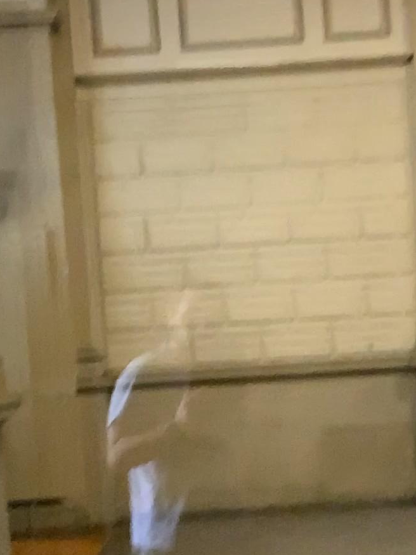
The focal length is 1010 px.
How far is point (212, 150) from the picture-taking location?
1585 mm

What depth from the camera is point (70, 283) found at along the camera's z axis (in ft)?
5.31

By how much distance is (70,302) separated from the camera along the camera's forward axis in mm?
1624

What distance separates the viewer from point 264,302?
1.59 meters

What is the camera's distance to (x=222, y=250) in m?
1.59

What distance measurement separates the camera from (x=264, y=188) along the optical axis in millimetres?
1588

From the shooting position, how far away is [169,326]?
62.7 inches

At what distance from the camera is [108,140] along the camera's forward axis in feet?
5.27

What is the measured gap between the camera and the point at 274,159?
1590mm
